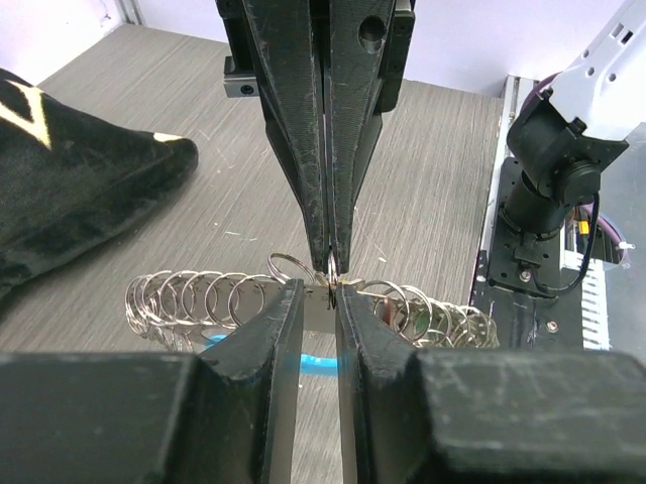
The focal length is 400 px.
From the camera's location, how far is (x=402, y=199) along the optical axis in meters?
0.482

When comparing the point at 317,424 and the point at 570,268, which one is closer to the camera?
the point at 317,424

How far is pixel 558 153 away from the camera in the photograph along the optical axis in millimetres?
333

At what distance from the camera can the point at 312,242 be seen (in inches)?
5.52

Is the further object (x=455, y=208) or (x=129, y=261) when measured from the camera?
(x=455, y=208)

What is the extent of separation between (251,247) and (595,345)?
13.96 inches

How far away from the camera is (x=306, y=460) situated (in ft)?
1.034

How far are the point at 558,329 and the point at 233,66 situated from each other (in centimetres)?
37.2

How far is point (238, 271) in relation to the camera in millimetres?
421

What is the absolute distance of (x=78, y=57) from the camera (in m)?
0.675

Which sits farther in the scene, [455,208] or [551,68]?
[551,68]

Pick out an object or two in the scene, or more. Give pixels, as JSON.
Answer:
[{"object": "keyring", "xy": [192, 299]}]

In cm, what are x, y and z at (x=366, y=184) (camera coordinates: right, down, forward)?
(5.4, -7.5, 49.6)

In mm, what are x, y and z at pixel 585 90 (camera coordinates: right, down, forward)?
(206, -121, 308)

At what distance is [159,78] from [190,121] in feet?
0.440

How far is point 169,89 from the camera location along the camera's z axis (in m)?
0.621

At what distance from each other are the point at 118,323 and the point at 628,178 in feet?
2.048

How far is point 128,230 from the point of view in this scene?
452mm
